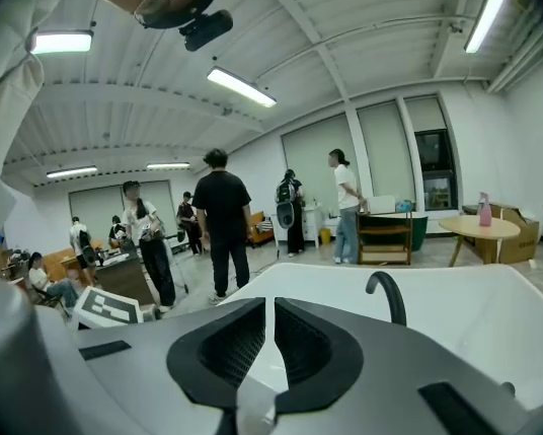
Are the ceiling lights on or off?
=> On
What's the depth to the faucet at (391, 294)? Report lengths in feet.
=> 0.6 feet
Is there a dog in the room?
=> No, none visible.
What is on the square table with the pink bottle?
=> The table holding the pink bottle is round, not square.
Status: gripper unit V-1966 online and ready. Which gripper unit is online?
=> V-1966
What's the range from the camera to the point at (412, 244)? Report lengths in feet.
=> 5.7 feet
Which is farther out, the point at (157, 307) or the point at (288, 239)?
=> the point at (288, 239)
